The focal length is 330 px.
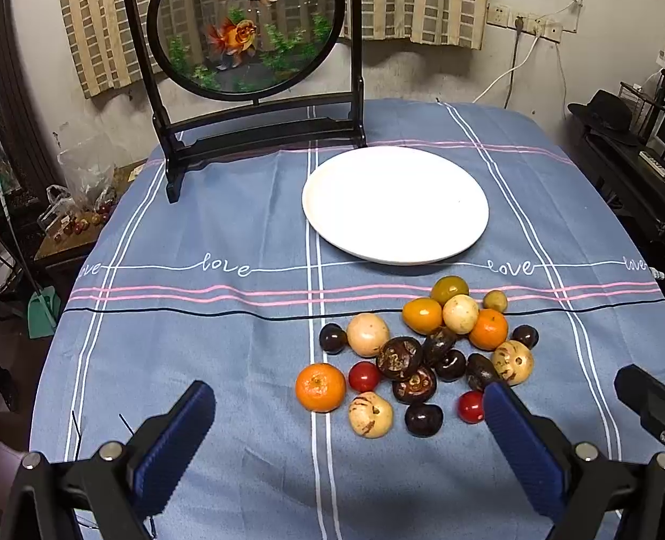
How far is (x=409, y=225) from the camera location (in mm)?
434

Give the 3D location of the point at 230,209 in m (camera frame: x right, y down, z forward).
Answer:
(-0.156, -0.094, 0.480)

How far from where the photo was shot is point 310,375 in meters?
0.281

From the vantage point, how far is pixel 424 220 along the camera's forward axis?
44.0 centimetres

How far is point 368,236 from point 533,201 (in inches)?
11.23

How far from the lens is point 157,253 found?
434 mm

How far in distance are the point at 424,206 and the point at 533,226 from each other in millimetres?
170

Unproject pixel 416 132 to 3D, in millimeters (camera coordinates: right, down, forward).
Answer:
(160, -268, 583)

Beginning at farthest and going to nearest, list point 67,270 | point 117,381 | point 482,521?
point 67,270 > point 117,381 > point 482,521

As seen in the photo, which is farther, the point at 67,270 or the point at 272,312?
the point at 67,270

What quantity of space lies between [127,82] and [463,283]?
123.7 cm

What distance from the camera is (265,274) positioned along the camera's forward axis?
0.399 metres

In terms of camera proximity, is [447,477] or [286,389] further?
[286,389]

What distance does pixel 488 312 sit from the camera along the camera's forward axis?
31.3 centimetres

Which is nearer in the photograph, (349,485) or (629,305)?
(349,485)

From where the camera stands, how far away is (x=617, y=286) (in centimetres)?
33.5

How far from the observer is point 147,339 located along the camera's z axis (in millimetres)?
343

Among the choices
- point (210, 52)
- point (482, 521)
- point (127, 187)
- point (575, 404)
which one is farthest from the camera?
point (127, 187)

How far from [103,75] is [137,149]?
1.307ft

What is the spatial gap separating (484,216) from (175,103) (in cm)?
120.1

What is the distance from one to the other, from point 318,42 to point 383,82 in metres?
0.762

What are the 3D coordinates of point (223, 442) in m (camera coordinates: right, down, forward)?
(-0.106, 0.163, 0.270)

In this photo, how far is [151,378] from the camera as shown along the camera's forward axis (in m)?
0.312
